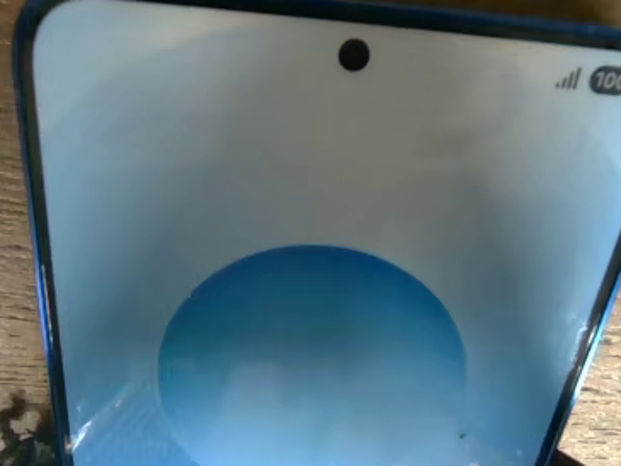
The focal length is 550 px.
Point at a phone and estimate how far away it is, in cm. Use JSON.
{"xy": [342, 181], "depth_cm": 6.7}
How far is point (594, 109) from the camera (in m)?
0.063
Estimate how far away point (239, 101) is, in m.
0.063
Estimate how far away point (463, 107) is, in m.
0.063
